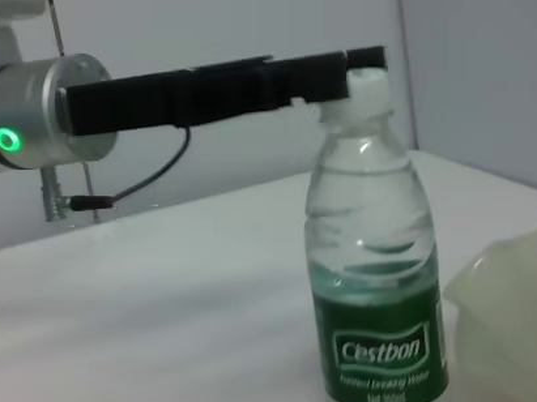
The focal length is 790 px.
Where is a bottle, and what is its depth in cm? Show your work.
Position in the image: (370, 244)
Endpoints: (309, 270), (435, 259)
Apparent size = sqrt((435 - 309)^2 + (270 - 259)^2) = 126 px
Real size: about 5.6 cm
Depth = focal length * real size / apparent size = 790 * 5.6 / 126 = 35.1 cm
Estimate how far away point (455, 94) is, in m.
0.774
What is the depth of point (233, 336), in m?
0.509
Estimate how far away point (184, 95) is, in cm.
34.4
